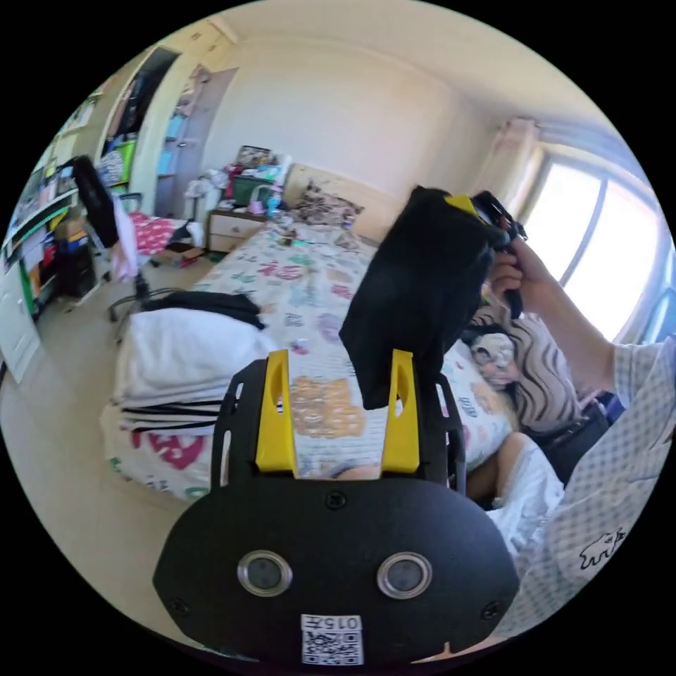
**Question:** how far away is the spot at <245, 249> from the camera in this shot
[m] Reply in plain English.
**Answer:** 0.966 meters or so.

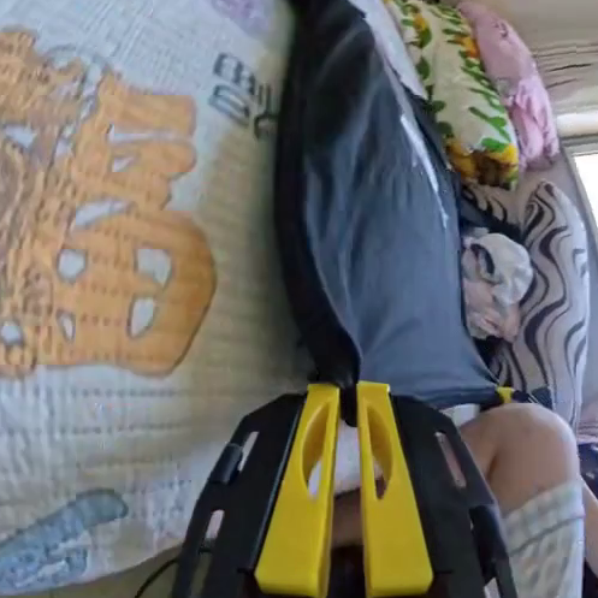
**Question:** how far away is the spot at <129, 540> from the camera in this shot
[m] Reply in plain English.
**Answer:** 0.106 meters or so.

